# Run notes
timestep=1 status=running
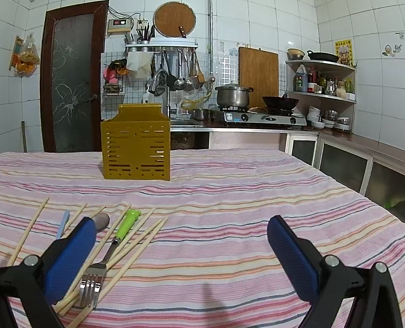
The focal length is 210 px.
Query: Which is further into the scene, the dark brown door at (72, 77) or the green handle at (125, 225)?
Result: Looks like the dark brown door.
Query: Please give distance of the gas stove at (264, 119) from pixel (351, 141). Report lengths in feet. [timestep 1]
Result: Around 2.2ft.
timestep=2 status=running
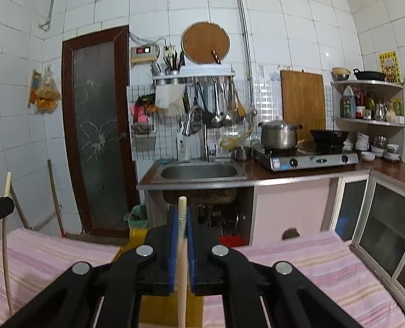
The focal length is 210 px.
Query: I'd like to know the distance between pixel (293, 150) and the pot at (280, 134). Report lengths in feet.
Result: About 0.5ft apart.
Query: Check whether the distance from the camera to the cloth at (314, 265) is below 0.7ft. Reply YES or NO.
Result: NO
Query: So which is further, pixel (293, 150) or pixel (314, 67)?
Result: Pixel (314, 67), by depth.
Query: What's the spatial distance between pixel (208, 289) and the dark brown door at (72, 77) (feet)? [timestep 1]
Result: Estimated: 6.3ft.
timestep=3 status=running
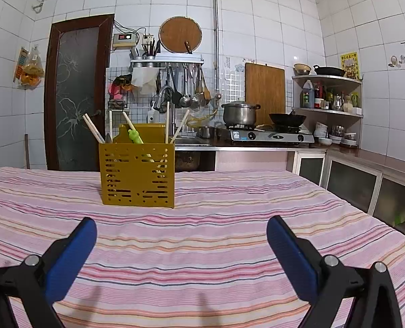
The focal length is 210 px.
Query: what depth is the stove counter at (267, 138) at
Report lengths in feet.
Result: About 4.5ft.
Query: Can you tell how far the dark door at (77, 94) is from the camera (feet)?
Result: Around 4.9ft.
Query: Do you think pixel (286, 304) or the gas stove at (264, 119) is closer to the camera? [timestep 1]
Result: Pixel (286, 304) sits closer.
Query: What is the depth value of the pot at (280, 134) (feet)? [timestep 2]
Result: 3.9ft or so.
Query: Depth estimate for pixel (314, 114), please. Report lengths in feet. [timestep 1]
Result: The depth is 6.0ft.
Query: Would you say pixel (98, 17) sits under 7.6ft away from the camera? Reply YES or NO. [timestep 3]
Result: YES
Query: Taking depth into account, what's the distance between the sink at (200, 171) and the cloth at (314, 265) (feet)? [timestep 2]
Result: Around 3.1ft.
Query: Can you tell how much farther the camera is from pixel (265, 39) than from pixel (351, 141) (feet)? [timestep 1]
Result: Just about 1.8ft.
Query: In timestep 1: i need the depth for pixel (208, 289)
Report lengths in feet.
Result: Maybe 0.6ft.
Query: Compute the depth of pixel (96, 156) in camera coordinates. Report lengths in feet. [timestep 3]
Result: 5.5ft.
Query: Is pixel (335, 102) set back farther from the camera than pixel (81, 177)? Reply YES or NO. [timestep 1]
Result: YES
